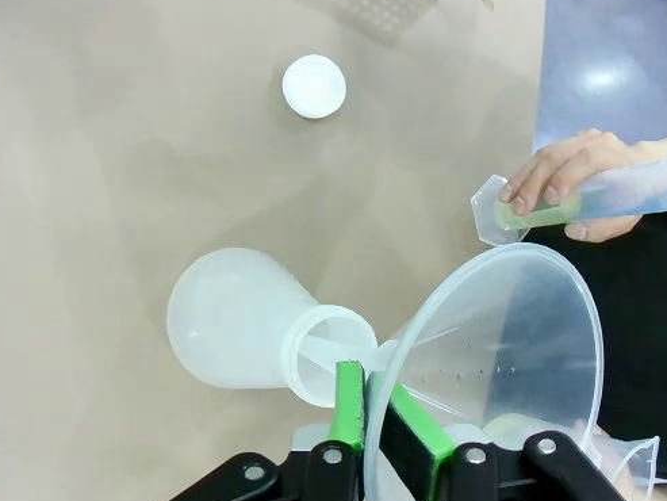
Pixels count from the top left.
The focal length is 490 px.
more remote of the spot at (352,71) and the spot at (568,280): the spot at (352,71)
farther from camera (the spot at (372,447) vs the spot at (112,150)): the spot at (112,150)
the spot at (487,16) → the spot at (112,150) length: 17.0 inches
the spot at (487,16) depth value: 20.1 inches
more distant of the spot at (656,18) / the spot at (646,379): the spot at (656,18)
the spot at (656,18)–the spot at (568,280) distance: 143.0 inches
